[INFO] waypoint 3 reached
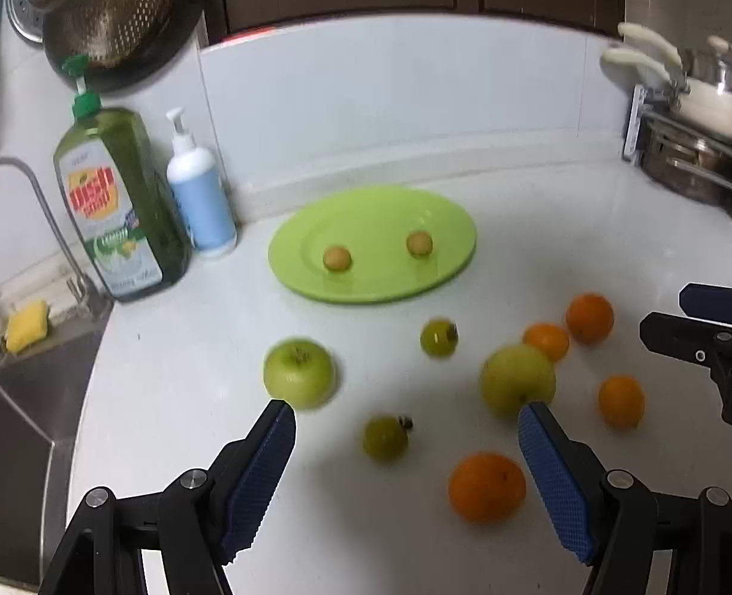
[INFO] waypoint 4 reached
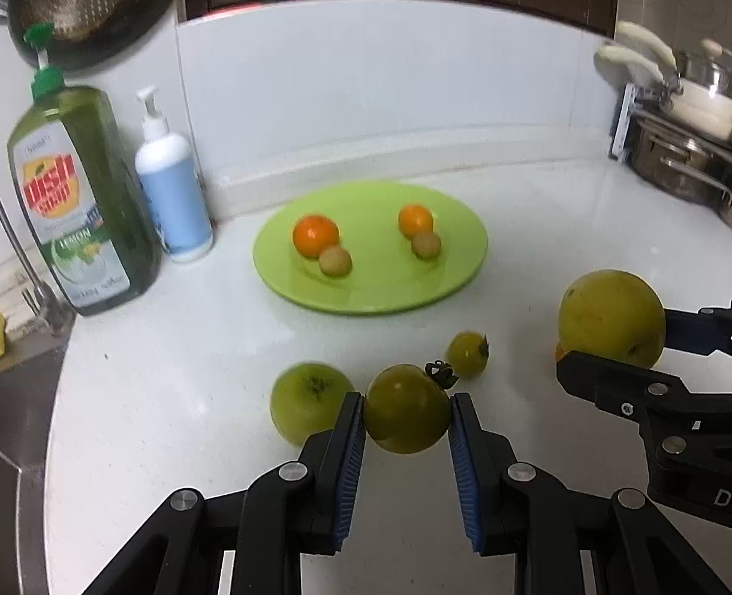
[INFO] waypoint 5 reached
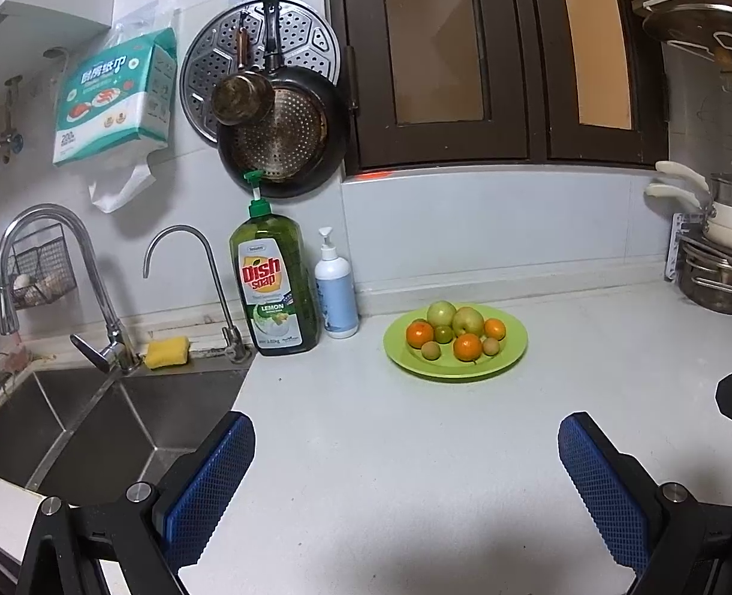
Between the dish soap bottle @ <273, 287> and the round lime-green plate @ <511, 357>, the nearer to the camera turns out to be the round lime-green plate.
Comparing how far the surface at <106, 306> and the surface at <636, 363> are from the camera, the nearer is the surface at <636, 363>.
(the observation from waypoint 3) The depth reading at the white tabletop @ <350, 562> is 16.8 cm.
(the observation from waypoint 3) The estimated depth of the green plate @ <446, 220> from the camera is 40.1 cm.
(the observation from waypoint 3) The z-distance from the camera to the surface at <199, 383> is 28.2 cm.
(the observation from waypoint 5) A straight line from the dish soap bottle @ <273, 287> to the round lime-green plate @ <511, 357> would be 36.3 cm long.
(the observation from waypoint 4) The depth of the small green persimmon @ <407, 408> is 10.4 cm.
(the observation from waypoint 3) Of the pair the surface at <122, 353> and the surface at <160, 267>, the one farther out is the surface at <160, 267>.
